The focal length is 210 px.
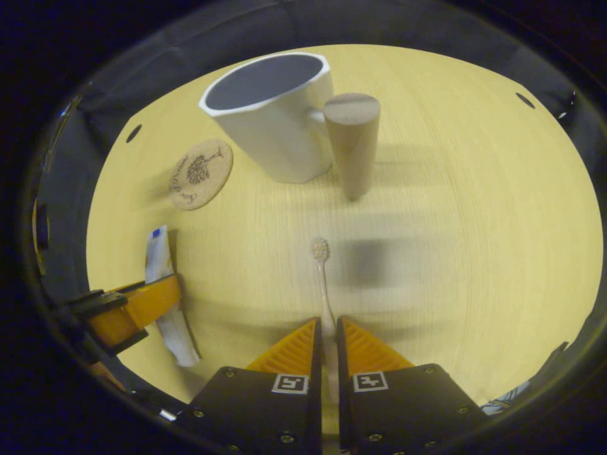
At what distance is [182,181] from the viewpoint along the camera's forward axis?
24.5 centimetres

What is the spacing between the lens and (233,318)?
0.629 feet

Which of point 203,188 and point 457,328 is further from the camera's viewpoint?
point 203,188

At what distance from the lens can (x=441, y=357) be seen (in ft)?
0.418

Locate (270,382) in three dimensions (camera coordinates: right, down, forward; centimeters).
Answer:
(-1.8, 7.7, 6.4)

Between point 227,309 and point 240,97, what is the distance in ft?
0.782

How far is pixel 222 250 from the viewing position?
0.686 feet

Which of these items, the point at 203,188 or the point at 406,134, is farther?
the point at 203,188

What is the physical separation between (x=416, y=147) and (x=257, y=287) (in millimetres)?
231

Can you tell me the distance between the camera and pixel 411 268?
157mm

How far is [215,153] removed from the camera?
0.238 metres

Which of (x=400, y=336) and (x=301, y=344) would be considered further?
(x=400, y=336)

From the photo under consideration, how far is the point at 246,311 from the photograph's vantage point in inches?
7.45

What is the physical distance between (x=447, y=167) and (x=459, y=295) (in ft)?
0.478

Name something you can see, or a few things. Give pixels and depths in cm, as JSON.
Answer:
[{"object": "toothbrush", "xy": [321, 265], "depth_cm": 17.9}, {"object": "white cup", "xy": [274, 123], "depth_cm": 10.8}, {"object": "round cork coaster", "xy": [200, 174], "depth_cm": 23.8}, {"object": "wooden peg handle", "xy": [353, 142], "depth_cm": 9.0}, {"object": "tube", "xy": [176, 333], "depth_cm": 17.9}]

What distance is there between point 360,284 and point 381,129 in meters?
0.183

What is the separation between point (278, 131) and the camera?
11.6cm

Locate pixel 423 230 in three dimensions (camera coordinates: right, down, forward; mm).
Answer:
(108, 2, 160)
